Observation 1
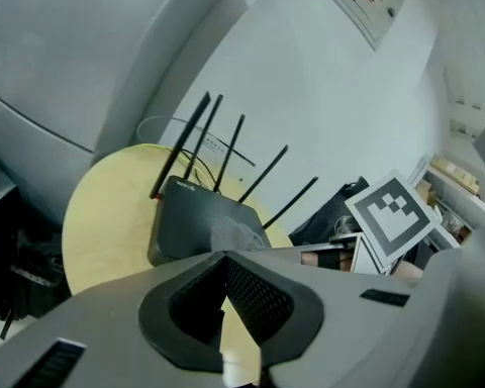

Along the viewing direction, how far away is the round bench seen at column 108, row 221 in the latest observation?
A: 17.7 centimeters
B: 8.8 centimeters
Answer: A
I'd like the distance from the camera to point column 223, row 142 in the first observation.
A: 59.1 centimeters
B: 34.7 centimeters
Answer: A
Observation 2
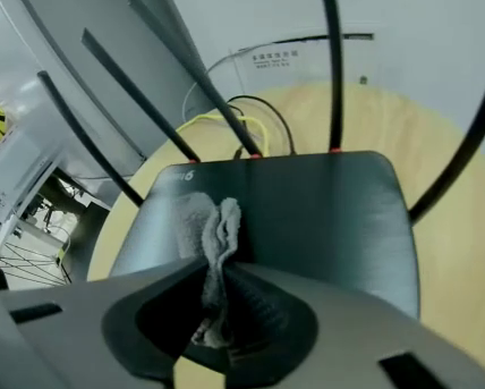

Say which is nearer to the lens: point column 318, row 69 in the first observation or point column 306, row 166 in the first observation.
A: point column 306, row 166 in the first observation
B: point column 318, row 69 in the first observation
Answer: B
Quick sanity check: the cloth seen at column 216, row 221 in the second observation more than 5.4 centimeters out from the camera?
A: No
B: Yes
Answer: B
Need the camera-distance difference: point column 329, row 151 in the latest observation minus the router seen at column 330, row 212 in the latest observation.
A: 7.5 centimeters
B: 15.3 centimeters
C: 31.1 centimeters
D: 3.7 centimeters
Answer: D
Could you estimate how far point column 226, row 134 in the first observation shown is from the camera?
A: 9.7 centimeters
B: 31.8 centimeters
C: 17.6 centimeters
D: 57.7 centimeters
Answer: D
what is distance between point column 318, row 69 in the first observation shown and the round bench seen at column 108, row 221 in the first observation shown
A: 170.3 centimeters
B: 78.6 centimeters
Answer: B
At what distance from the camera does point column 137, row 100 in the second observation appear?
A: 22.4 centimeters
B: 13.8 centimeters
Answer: B
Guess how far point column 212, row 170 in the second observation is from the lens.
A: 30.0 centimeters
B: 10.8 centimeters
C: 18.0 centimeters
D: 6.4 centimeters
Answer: C
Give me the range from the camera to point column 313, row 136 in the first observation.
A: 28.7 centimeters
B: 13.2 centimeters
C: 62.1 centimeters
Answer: C
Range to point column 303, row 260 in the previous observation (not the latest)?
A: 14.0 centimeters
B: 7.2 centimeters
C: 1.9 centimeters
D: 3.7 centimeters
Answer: A
